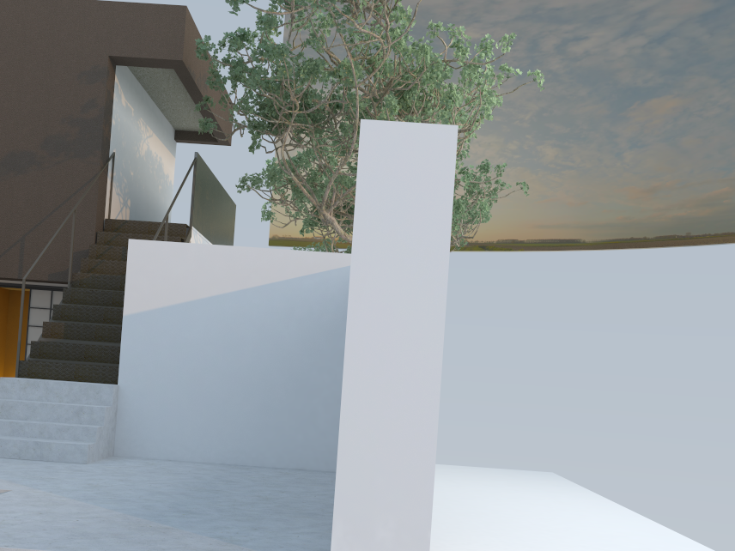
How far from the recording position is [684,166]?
62.4ft

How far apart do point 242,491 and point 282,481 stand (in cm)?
79

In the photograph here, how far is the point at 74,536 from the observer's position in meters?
3.92

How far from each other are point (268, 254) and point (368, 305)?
425 cm

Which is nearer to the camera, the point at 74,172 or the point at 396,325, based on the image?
the point at 396,325

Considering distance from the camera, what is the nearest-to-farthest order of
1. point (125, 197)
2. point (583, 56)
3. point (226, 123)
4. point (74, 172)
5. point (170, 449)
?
point (170, 449)
point (74, 172)
point (125, 197)
point (226, 123)
point (583, 56)

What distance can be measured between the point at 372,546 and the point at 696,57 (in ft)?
61.7

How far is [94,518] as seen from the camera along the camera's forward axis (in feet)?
14.5

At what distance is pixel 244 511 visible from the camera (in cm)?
499

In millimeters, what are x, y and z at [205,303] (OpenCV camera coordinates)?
(-1667, 289, 7803)

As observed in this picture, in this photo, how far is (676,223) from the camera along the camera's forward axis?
1891cm

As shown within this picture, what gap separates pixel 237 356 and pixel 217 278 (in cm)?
83

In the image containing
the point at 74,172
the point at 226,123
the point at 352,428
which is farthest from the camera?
the point at 226,123

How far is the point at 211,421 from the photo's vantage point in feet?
25.0

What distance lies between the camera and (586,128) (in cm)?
2056

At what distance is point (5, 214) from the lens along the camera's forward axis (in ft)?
33.1

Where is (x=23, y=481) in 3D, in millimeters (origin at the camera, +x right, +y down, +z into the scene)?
(-2619, 1563, 5584)

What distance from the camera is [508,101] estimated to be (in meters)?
21.6

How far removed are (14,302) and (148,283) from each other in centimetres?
690

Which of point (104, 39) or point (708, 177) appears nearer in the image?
point (104, 39)

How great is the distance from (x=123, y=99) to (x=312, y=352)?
546cm

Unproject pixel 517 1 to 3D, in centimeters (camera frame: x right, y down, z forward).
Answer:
(410, -745, 2194)
